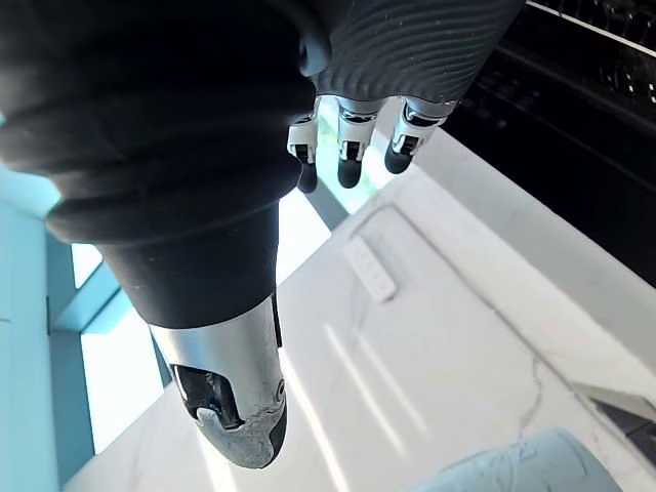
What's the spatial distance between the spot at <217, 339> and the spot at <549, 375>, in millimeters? I'd say 736 millimeters.
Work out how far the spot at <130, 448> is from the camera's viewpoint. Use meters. The depth is 0.989 meters.
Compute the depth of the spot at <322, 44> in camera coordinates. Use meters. Close to 0.063 meters.
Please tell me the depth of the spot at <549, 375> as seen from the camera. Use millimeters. Approximately 600 millimeters.
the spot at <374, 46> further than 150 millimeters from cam No.
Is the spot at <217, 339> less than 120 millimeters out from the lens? Yes.
